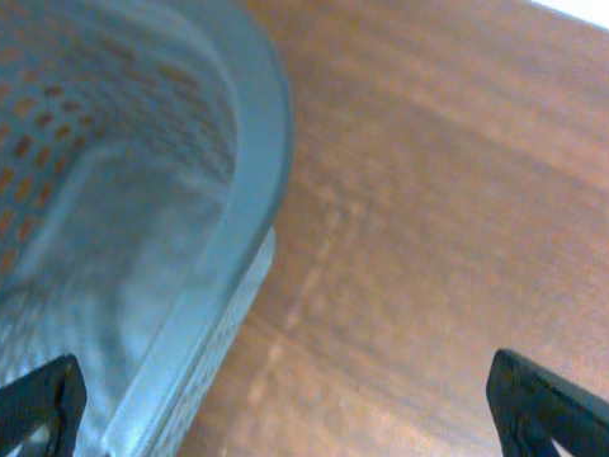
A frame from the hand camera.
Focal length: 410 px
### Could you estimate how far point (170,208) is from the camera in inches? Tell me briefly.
16.7 inches or so.

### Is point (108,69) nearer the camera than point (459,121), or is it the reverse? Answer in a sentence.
The nearer one is point (108,69).

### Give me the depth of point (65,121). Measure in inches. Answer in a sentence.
Its depth is about 15.4 inches.

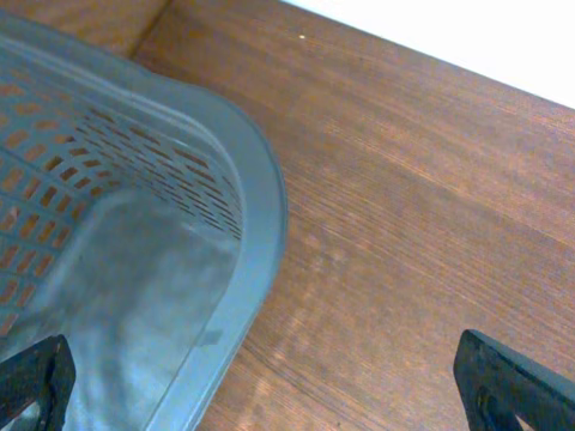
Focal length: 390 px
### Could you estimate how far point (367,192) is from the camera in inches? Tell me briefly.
17.9 inches or so.

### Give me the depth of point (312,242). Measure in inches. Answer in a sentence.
Its depth is about 17.6 inches.

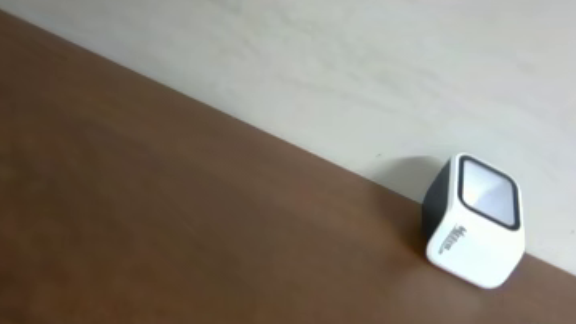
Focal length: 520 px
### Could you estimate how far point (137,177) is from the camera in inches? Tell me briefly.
17.3 inches or so.

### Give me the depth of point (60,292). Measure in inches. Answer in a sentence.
Its depth is about 11.9 inches.

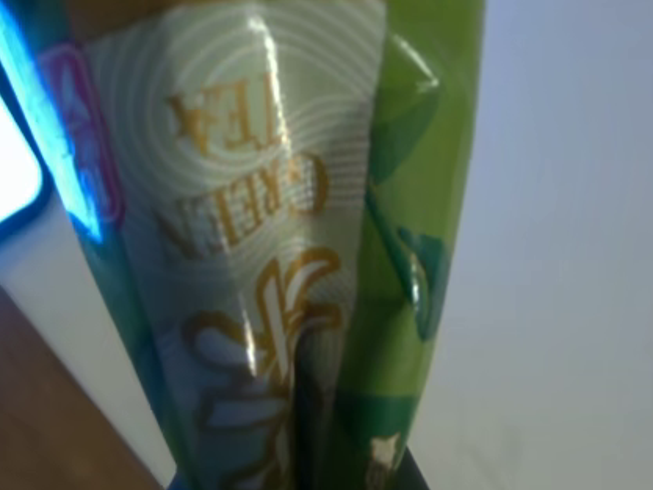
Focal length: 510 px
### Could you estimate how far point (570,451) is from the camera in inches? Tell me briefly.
11.0 inches or so.

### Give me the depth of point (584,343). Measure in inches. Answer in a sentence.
Its depth is about 9.4 inches.

